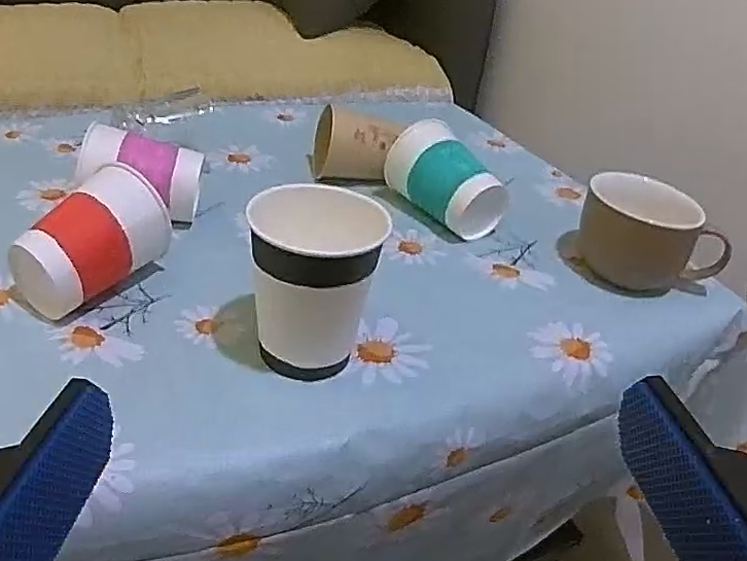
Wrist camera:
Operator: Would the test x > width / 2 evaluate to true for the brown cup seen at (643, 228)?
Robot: yes
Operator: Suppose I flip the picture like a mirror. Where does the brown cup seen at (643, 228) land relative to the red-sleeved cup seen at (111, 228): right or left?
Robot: left
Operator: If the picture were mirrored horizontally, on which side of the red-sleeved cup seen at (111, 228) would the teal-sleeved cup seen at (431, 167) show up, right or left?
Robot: left
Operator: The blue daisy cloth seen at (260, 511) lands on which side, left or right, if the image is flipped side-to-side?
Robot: right
